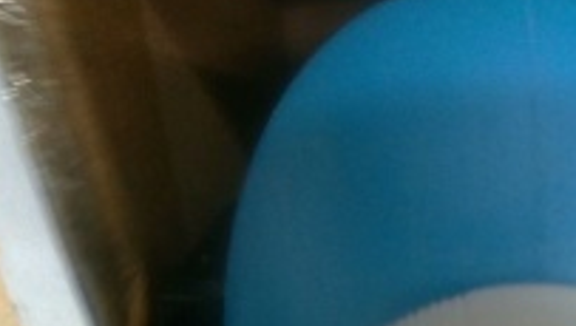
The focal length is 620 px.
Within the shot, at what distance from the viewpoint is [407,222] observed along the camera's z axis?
7.6 cm

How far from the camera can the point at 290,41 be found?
8.34 inches

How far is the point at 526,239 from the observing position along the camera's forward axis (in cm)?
7.2

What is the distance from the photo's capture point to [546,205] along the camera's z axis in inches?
2.84

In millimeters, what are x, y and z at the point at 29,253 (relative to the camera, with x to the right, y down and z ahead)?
(-105, 38, 274)

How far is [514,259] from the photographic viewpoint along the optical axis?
0.07m

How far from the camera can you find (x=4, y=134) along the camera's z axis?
260mm

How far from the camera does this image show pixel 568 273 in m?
0.07

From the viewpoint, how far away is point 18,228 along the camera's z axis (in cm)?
27.0

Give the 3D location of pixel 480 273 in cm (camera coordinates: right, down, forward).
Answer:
(2.4, 1.3, 7.2)

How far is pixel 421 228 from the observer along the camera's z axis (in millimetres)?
75

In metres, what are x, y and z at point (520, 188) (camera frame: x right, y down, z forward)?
(0.029, 0.003, 0.073)
